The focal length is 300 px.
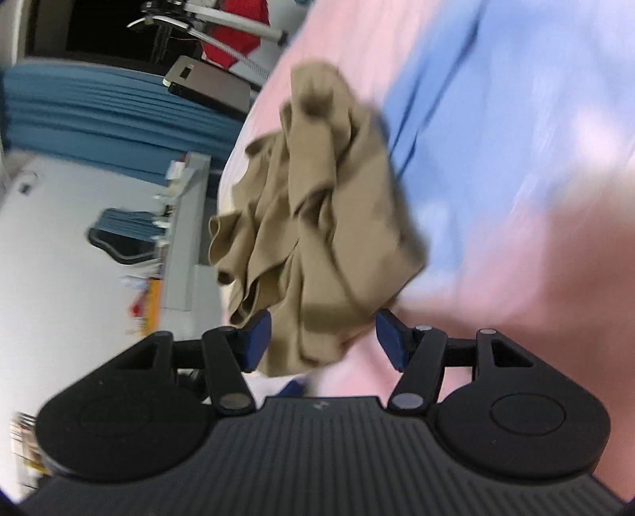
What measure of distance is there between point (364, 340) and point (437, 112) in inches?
6.42

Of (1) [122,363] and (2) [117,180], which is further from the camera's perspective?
(2) [117,180]

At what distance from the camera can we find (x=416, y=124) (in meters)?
0.187

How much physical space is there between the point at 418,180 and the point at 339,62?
0.214m

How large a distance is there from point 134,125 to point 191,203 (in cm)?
79.8

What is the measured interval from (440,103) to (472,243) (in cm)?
9.9

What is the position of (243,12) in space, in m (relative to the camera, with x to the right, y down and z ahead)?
(-0.323, -0.958, 0.881)

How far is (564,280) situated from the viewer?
9.5cm

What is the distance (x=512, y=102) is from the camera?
12.6 centimetres

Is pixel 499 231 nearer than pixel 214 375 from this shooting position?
No

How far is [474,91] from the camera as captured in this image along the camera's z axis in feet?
0.487

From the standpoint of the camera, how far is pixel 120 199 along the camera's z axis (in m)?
1.816

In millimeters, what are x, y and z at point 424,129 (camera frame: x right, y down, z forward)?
(69, -81, 182)

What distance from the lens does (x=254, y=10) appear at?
0.888 meters

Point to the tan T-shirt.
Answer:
(317,222)

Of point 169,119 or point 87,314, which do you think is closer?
point 87,314

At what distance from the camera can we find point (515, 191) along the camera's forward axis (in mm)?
123

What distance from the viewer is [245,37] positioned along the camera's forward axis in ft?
3.178
